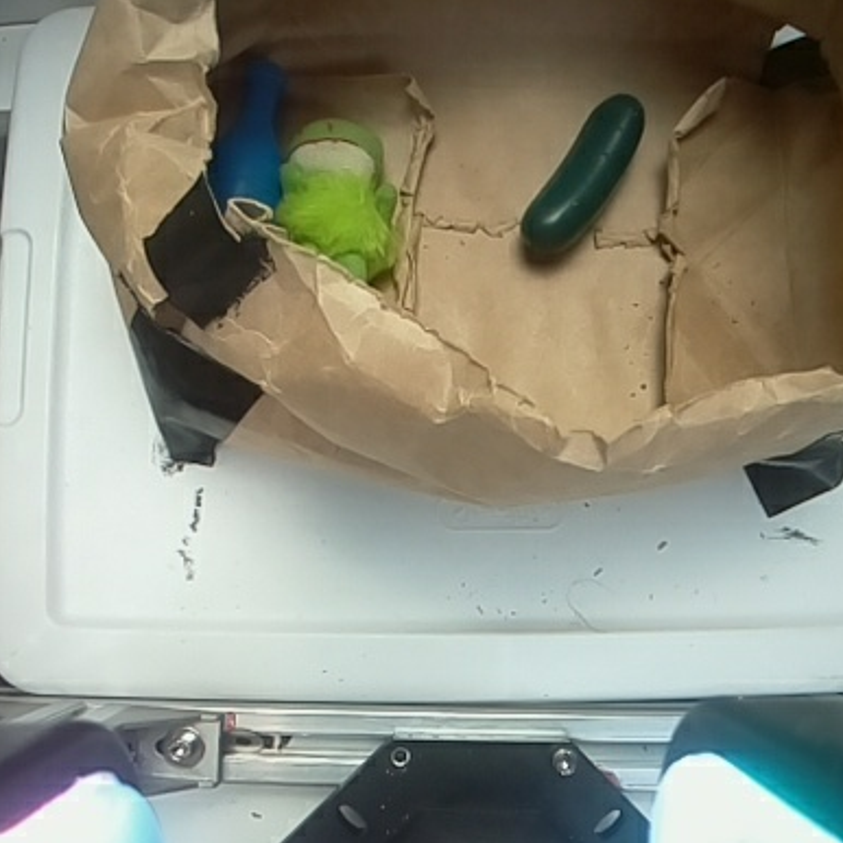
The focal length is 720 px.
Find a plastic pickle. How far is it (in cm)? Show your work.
Location: (584, 175)
Endpoints: (559, 162), (610, 196)
Size in the image = √((610 - 559)² + (196 - 162)²) = 61 px
True size ≈ 2.4 cm
Depth = focal length × true size / size in the image = 720 × 2.4 / 61 = 28.3 cm
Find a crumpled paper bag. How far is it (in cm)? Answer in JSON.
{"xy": [433, 398], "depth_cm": 15.7}
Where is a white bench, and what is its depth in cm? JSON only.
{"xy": [477, 595], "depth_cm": 27.5}
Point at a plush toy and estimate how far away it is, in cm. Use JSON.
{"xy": [335, 199], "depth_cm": 25.2}
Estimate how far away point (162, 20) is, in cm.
18.3
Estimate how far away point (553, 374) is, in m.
0.281
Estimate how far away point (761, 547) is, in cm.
27.4
